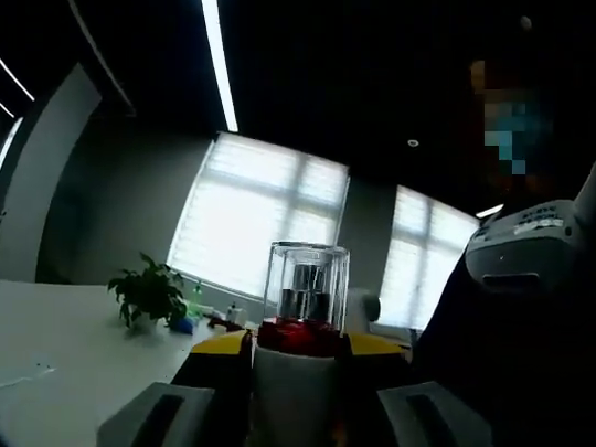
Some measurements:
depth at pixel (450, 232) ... 2.81m.
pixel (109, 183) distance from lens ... 2.35m.
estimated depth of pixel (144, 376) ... 0.50m.
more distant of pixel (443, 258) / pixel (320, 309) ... Pixel (443, 258).
